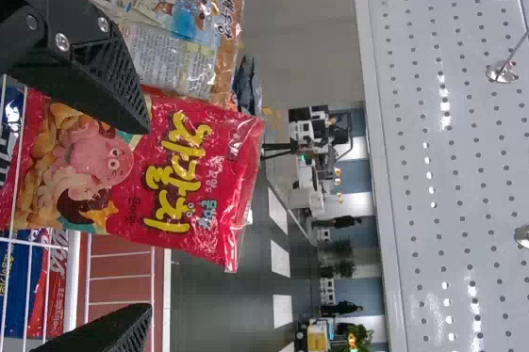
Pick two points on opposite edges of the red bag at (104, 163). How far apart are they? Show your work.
Real span ≈ 23.4 cm
Opposite edges: (22, 147), (251, 193)
Span in the image = √((251 - 22)² + (193 - 147)²) = 234 px
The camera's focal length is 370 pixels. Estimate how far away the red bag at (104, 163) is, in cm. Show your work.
Distance = focal length × real span / span in the image = 370 × 23.4 / 234 = 37.0 cm
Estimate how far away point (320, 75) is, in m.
2.17
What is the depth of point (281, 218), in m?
6.10
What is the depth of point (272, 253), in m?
5.42
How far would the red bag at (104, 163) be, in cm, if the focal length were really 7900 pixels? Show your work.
Distance = focal length × real span / span in the image = 7900 × 23.4 / 234 = 790.0 cm
